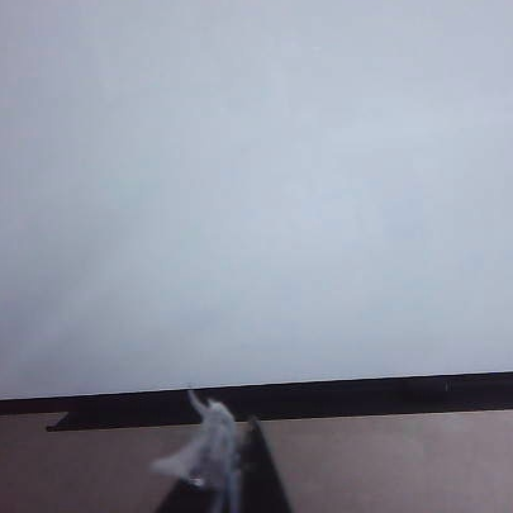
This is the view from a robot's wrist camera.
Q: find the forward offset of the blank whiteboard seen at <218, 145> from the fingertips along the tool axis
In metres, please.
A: 0.321
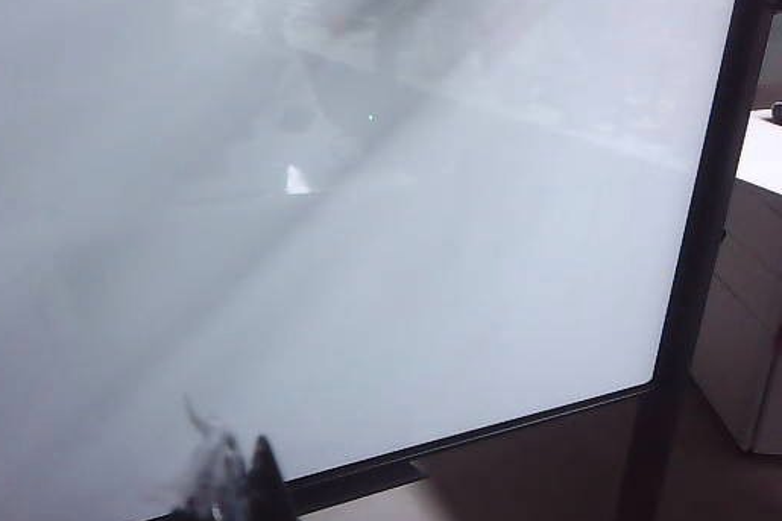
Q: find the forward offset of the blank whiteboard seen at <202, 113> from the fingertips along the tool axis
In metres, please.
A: 0.379
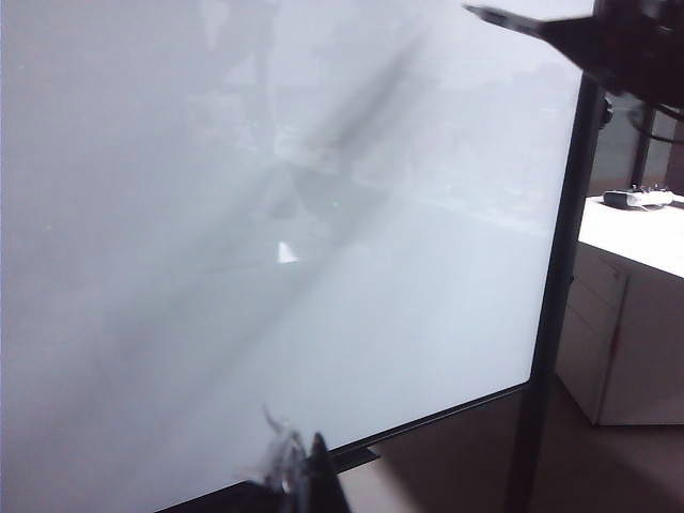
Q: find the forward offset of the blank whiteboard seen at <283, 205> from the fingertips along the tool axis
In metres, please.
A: 0.397
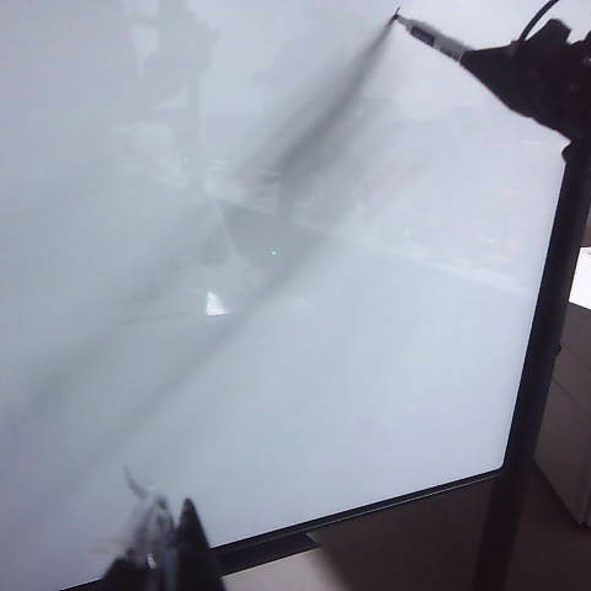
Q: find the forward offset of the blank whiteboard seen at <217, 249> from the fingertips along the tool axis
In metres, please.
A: 0.402
